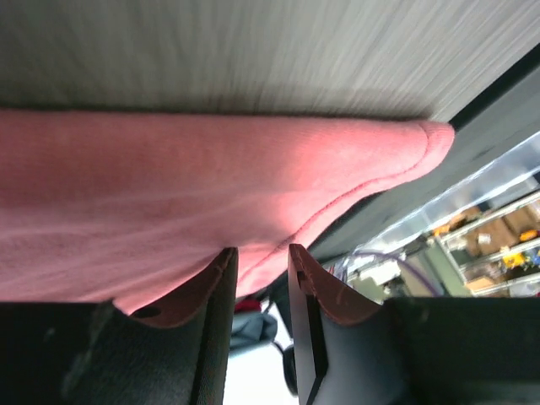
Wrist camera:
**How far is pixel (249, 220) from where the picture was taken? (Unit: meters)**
0.125

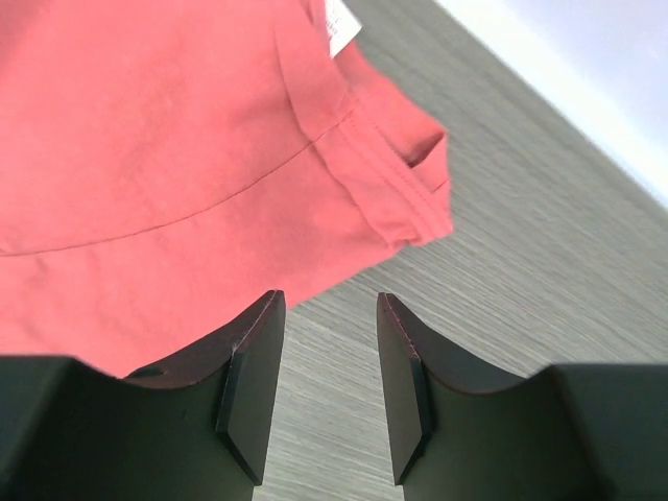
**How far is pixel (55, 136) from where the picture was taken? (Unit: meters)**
0.193

